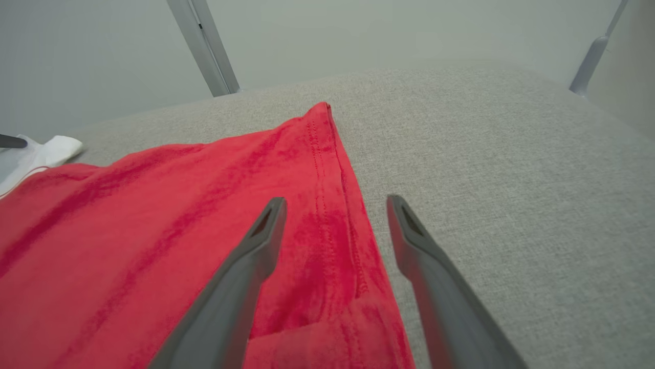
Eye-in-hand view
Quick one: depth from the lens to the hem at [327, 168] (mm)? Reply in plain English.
The camera sees the hem at [327, 168] at a depth of 181 millimetres.
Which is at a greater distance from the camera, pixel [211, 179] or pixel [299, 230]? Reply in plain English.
Out of pixel [211, 179] and pixel [299, 230], the one further from the camera is pixel [211, 179].
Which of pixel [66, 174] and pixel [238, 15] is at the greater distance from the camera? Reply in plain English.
Between pixel [66, 174] and pixel [238, 15], the one lying at greater depth is pixel [238, 15].
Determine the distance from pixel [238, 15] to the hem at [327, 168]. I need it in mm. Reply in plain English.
The actual distance between pixel [238, 15] and the hem at [327, 168] is close to 532 millimetres.
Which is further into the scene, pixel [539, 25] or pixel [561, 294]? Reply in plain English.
Of pixel [539, 25] and pixel [561, 294], the one sitting further away is pixel [539, 25].
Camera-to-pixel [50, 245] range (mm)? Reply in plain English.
In camera coordinates, pixel [50, 245] has a depth of 164 millimetres.
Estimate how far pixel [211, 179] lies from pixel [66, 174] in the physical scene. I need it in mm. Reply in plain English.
Between pixel [66, 174] and pixel [211, 179], the distance is 133 millimetres.
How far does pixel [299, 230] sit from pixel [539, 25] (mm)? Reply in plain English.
The 3D distance between pixel [539, 25] and pixel [299, 230] comes to 822 millimetres.
